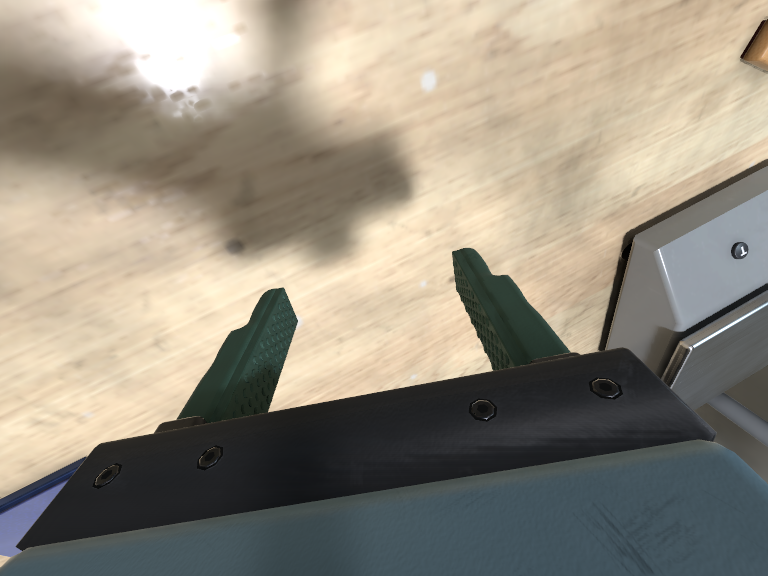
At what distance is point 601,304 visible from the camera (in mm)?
428

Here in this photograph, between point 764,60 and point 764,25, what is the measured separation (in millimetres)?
26

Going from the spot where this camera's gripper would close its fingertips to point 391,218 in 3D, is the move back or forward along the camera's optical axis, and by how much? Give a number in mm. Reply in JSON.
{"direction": "forward", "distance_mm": 92}

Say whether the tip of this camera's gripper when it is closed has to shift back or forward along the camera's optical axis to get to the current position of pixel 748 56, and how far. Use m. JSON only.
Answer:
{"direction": "forward", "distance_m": 0.125}

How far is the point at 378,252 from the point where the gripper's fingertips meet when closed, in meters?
0.11

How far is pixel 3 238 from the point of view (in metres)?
0.17

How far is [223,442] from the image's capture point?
2.49 inches

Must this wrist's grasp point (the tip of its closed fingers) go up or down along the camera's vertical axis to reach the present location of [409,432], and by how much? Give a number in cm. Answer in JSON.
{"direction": "down", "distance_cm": 2.5}

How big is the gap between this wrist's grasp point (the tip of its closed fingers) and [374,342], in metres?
0.17

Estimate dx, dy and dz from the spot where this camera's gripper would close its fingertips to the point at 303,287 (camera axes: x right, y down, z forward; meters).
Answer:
(-0.055, 0.000, 0.096)

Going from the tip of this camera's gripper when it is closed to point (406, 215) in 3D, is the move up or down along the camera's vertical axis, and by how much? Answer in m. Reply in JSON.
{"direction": "up", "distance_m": 0.054}

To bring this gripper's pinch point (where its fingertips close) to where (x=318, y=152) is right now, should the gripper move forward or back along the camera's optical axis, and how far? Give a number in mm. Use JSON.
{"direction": "forward", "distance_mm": 48}

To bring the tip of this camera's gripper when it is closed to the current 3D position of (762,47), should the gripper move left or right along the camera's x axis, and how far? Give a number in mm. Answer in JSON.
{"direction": "right", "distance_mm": 316}

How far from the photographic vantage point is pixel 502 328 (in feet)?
0.31

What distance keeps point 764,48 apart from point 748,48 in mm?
12

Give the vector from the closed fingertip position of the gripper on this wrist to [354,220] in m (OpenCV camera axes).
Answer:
(-0.015, -0.048, 0.082)

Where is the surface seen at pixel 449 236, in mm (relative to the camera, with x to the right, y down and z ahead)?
(54, -43, 274)

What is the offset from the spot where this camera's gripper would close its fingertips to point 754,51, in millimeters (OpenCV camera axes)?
(314, -197, 121)

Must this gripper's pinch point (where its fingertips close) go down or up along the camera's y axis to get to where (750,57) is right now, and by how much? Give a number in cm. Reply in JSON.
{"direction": "up", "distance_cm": 19.3}
